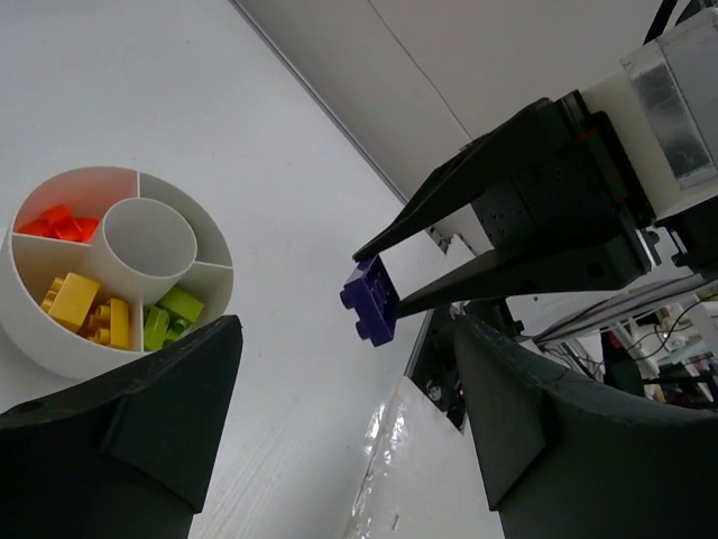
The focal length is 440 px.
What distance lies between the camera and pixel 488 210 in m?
0.24

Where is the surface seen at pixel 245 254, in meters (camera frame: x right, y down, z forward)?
(-0.132, -0.024, 0.497)

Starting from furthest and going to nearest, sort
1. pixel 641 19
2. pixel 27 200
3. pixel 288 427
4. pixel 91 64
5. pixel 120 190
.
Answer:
pixel 641 19
pixel 91 64
pixel 288 427
pixel 120 190
pixel 27 200

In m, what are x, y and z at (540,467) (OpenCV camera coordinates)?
(0.032, 0.035, 0.078)

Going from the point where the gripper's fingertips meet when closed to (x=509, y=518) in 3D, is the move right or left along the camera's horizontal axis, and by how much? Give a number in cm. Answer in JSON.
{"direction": "right", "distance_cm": 3.8}

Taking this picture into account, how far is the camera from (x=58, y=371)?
0.30 metres

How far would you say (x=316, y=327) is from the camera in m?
0.52

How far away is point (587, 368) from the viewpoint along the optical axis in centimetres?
102.0

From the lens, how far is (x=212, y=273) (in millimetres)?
355

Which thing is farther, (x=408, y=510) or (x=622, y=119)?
(x=408, y=510)

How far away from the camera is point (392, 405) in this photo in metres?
0.55

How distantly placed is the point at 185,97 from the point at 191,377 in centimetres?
53.0

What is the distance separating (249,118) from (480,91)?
387mm

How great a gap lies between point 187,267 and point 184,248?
2.3 cm

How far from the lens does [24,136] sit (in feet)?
1.26

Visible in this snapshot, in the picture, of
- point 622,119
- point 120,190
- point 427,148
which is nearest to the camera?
point 622,119

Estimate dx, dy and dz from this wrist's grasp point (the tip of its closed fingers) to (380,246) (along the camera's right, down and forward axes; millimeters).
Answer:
(15, -31, 76)

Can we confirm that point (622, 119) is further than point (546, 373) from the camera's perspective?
Yes

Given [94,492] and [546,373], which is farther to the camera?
[546,373]

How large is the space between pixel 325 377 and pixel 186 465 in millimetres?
402

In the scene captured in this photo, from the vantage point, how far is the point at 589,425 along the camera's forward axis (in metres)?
0.06

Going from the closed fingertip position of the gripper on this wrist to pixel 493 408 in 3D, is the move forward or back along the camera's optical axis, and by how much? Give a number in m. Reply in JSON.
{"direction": "back", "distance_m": 0.044}

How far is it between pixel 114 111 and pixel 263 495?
0.41 meters

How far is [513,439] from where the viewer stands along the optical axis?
9.2 centimetres

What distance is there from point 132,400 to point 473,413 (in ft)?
0.29

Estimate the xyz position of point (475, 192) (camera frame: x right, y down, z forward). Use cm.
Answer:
(5.1, -3.7, 19.6)

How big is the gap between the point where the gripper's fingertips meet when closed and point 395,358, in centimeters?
45.9
